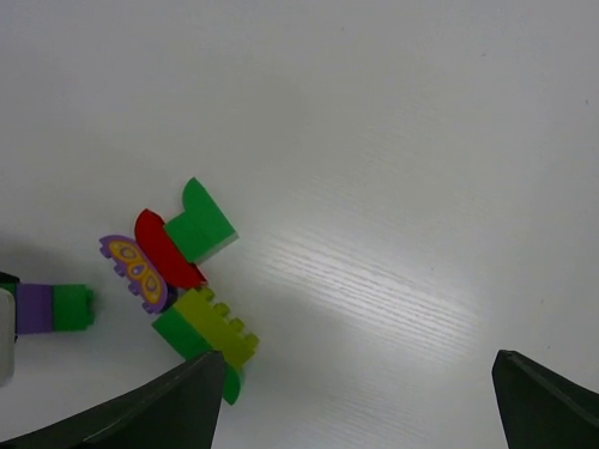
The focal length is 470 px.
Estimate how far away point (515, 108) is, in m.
0.392
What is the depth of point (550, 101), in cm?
39.6
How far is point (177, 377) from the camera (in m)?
0.115
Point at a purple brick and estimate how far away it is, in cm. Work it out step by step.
Pixel: (31, 297)
Opposite edges: (34, 284), (34, 333)
Size in pixels = 333 - 284 = 49 px
Actual size ≈ 3.1 cm
Distance = focal length * actual size / size in pixels = 470 * 3.1 / 49 = 29.7 cm
